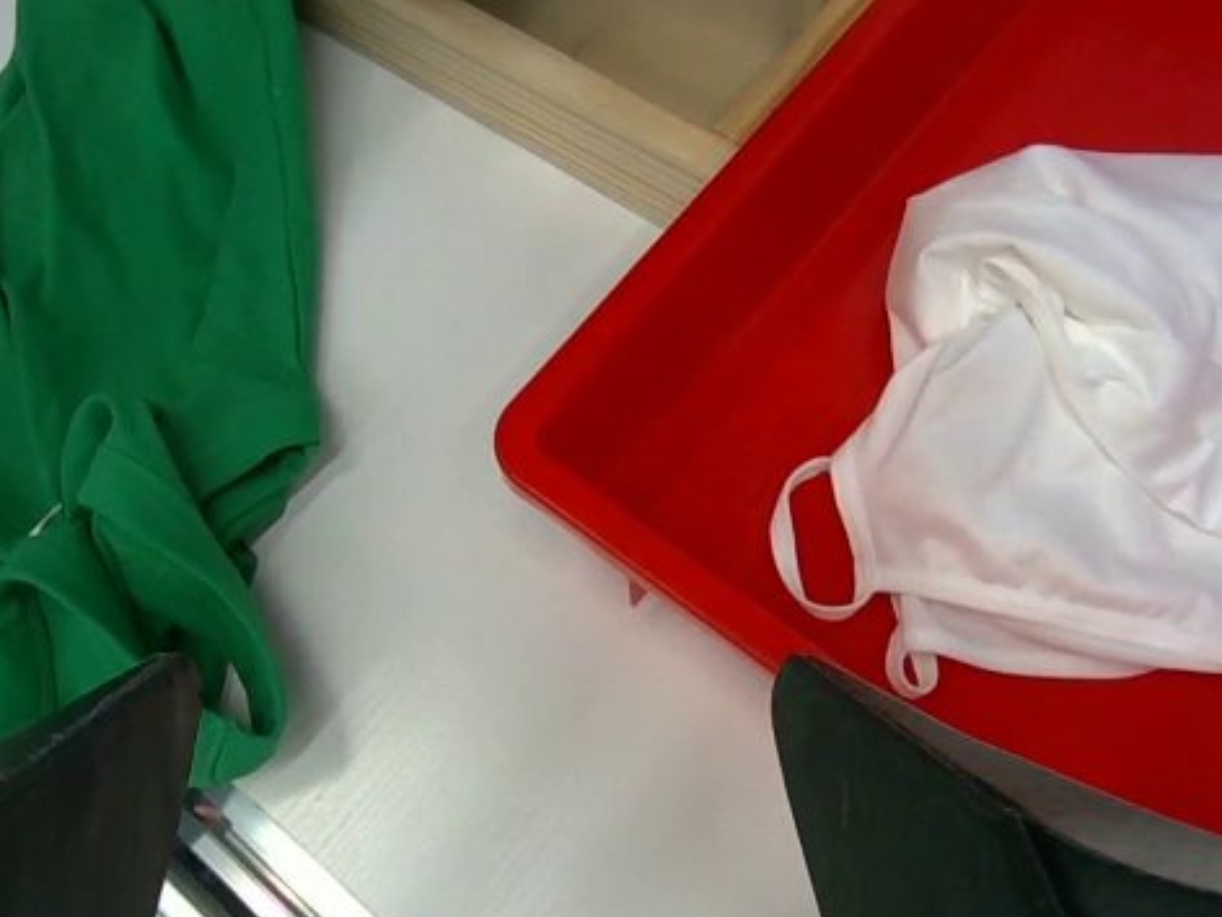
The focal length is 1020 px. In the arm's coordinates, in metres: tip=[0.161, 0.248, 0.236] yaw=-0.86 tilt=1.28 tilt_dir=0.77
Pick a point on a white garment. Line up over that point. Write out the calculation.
White garment: pixel (1073, 485)
Spot straight below the gripper: (616, 856)
Offset right in the picture: about 0.161 m
Offset up in the picture: about 0.109 m
Picture right, in the arm's axes = (cos(yaw), sin(yaw)) = (cos(-0.86), sin(-0.86)) = (0.652, -0.758)
Picture up, in the arm's axes = (-sin(yaw), cos(yaw)) = (0.758, 0.652)
Move = offset right * picture right + offset up * picture up = 0.161 * (0.652, -0.758) + 0.109 * (0.758, 0.652) = (0.188, -0.051) m
New position = tip + move = (0.161, 0.248) + (0.188, -0.051) = (0.349, 0.197) m
Distance to move = sqrt(0.188^2 + (-0.051)^2) = 0.195 m
Lined up before the move (within 0.02 m)? 0.195 >= 0.02, so no
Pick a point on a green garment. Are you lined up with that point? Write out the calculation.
Green garment: pixel (117, 402)
Spot straight below the gripper: (616, 856)
Offset right in the picture: about -0.169 m
Offset up in the picture: about 0.159 m
Picture right, in the arm's axes = (cos(yaw), sin(yaw)) = (cos(-0.86), sin(-0.86)) = (0.652, -0.758)
Picture up, in the arm's axes = (-sin(yaw), cos(yaw)) = (0.758, 0.652)
Move = offset right * picture right + offset up * picture up = -0.169 * (0.652, -0.758) + 0.159 * (0.758, 0.652) = (0.010, 0.232) m
New position = tip + move = (0.161, 0.248) + (0.010, 0.232) = (0.171, 0.480) m
Distance to move = sqrt(0.010^2 + 0.232^2) = 0.232 m
Lined up (within 0.02 m)? 0.232 >= 0.02, so no
